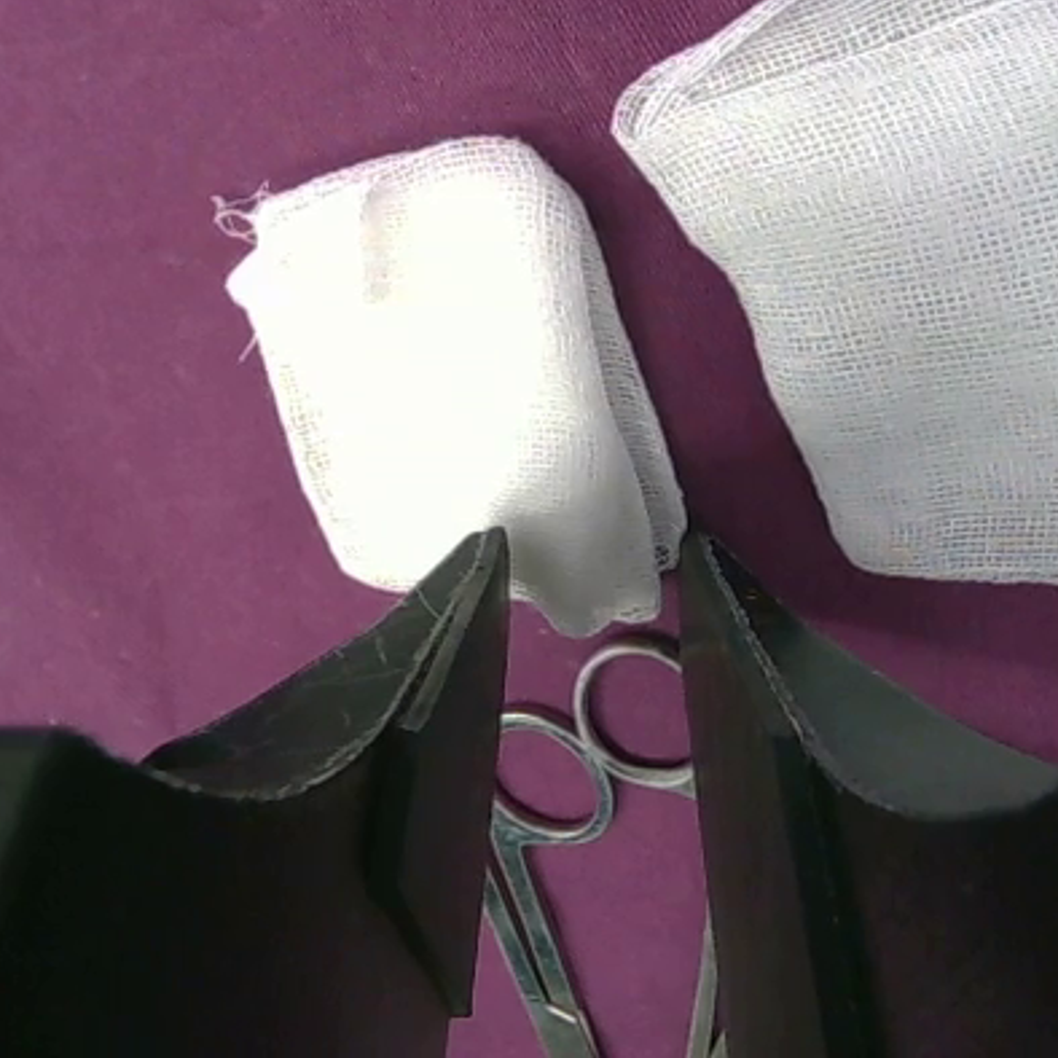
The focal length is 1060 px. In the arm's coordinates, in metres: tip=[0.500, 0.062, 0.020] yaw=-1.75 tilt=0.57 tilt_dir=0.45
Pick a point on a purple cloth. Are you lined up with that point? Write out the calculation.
Purple cloth: at (46, 9)
Spot straight below the gripper: (591, 557)
Offset right in the picture ≈ -0.081 m
Offset up in the picture ≈ 0.071 m
Picture right, in the arm's axes = (cos(yaw), sin(yaw)) = (cos(-1.75), sin(-1.75)) = (-0.178, -0.984)
Picture up, in the arm's axes = (-sin(yaw), cos(yaw)) = (0.984, -0.178)
Move = offset right × picture right + offset up × picture up = -0.081 × (-0.178, -0.984) + 0.071 × (0.984, -0.178) = (0.084, 0.067) m
New position = tip + move = (0.500, 0.062) + (0.084, 0.067) = (0.584, 0.129) m
Distance to move = √(0.084² + 0.067²) = 0.107 m
Lined up (within 0.02 m)? 0.107 ≥ 0.02, so no
